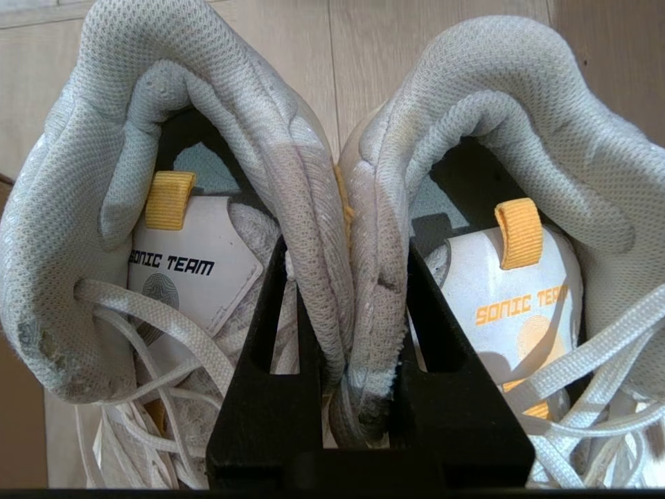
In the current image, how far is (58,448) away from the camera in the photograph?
405mm

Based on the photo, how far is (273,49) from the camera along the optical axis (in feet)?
1.548

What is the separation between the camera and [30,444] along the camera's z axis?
390mm

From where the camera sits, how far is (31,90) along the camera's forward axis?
47.5 cm

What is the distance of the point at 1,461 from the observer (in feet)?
1.189

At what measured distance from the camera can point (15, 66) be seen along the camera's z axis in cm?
47.9

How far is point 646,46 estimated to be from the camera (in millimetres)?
453

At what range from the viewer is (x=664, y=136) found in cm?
43.9
